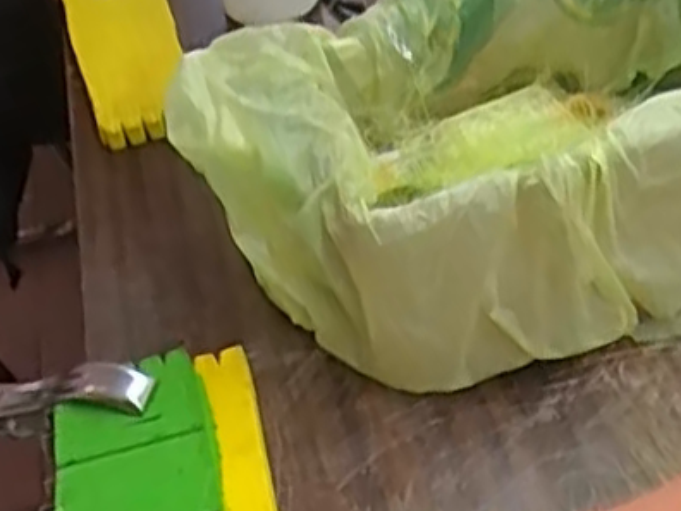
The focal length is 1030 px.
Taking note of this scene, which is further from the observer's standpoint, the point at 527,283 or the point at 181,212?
the point at 181,212

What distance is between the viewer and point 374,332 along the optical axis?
42.3cm

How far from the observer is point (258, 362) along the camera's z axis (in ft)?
1.536

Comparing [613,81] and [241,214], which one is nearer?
[241,214]

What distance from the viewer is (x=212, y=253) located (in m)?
0.514

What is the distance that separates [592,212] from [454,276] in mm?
58

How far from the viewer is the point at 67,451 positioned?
417mm

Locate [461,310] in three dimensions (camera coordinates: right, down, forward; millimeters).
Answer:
(48, 22, 404)

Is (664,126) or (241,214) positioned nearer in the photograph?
(664,126)

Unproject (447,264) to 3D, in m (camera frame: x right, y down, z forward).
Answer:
(0.041, 0.003, 0.389)

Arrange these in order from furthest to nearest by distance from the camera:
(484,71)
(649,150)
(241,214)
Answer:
(484,71)
(241,214)
(649,150)

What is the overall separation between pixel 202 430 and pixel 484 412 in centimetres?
11.7

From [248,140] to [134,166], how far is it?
19.9 cm

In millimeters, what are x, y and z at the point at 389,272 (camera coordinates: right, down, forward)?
(19, 7, 390)

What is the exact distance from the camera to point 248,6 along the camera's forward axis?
2.325 ft

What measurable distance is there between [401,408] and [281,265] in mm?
80

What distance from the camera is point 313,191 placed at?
0.412m

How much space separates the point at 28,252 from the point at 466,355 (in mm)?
1545

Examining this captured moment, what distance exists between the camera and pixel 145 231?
21.75 inches

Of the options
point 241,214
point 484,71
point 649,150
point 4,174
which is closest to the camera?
point 649,150

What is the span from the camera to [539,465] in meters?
0.412

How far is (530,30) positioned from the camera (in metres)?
0.491

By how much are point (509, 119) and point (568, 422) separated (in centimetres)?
13.6
